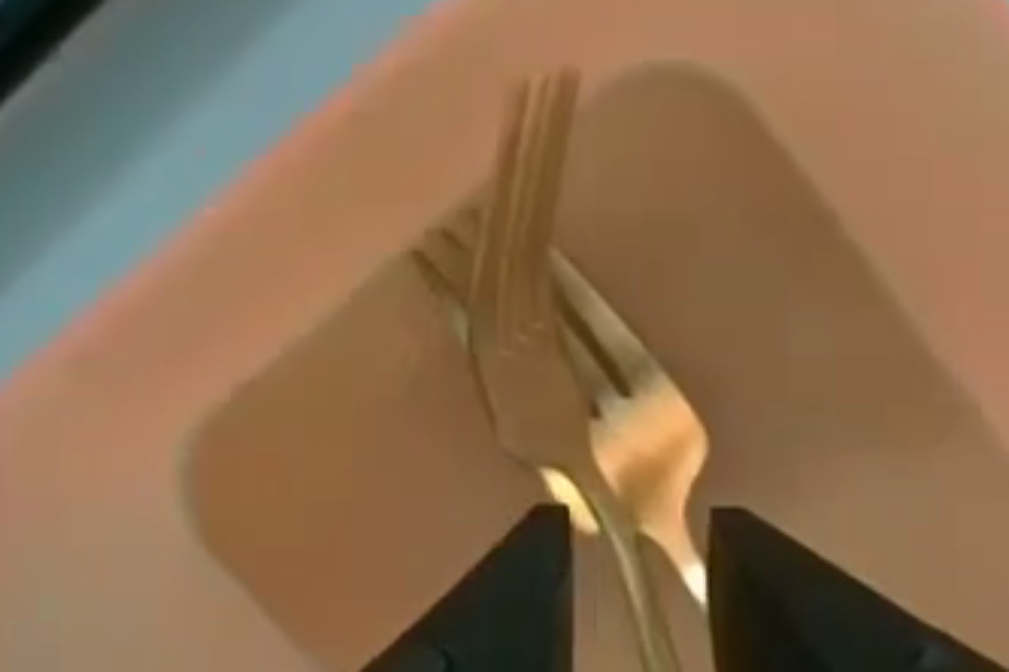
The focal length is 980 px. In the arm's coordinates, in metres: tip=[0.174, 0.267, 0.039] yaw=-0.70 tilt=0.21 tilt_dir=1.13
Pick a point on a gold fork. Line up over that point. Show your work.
Gold fork: pixel (522, 364)
Going straight down, the gripper lands at: (638, 477)
Offset right in the image ~ -0.016 m
Offset up in the image ~ 0.016 m
Image right, in the arm's axes = (cos(yaw), sin(yaw)) = (cos(-0.70), sin(-0.70)) = (0.765, -0.644)
Image up, in the arm's axes = (-sin(yaw), cos(yaw)) = (0.644, 0.765)
Move = offset right * image right + offset up * image up = -0.016 * (0.765, -0.644) + 0.016 * (0.644, 0.765) = (-0.002, 0.023) m
Target = tip + move = (0.174, 0.267) + (-0.002, 0.023) = (0.172, 0.290) m
Length of the move = sqrt((-0.002)**2 + 0.023**2) = 0.023 m
Lined up before moving (within 0.02 m)? 0.023 >= 0.02, so no
